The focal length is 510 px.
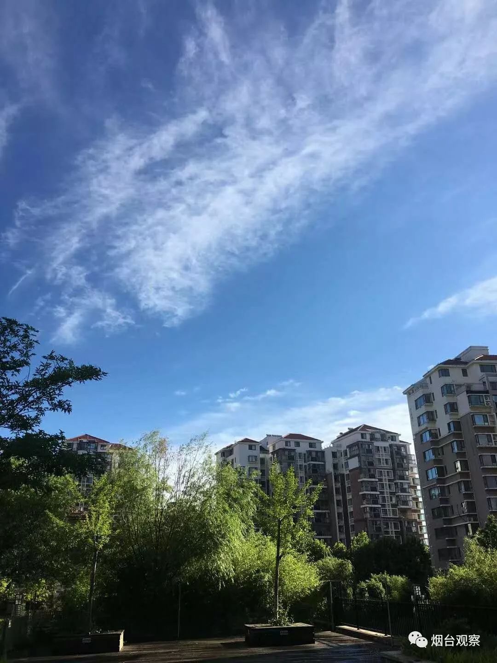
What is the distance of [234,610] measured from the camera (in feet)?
60.7

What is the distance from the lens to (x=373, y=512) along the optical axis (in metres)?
64.6

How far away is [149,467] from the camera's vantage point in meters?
19.5

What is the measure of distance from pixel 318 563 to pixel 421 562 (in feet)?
47.0

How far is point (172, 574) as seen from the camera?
17.5 meters

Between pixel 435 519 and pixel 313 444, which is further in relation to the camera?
pixel 313 444

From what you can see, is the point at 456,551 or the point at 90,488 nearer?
the point at 90,488

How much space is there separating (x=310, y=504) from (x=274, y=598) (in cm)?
319

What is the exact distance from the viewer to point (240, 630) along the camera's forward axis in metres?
18.3

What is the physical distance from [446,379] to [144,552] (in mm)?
40848

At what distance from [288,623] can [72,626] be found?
7.17m

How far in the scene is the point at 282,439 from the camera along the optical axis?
71625mm

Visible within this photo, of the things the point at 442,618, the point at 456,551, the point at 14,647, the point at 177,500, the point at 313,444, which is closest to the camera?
the point at 442,618

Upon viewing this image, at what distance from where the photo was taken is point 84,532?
16.5 meters

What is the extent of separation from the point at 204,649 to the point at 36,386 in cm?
897

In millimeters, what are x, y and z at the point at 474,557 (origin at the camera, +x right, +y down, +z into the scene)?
(6482, 6495, 14602)

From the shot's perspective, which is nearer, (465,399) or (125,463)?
(125,463)

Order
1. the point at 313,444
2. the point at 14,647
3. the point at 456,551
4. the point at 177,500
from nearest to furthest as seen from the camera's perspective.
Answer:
1. the point at 14,647
2. the point at 177,500
3. the point at 456,551
4. the point at 313,444

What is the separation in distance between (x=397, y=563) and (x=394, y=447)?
1141 inches

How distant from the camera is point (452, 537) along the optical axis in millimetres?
47125

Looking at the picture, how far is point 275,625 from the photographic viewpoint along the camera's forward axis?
15.0 m

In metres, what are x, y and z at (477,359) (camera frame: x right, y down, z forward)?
(22.76, 2.76, 50.44)

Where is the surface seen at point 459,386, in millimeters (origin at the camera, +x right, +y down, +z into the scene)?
(20929, 5409, 50438)
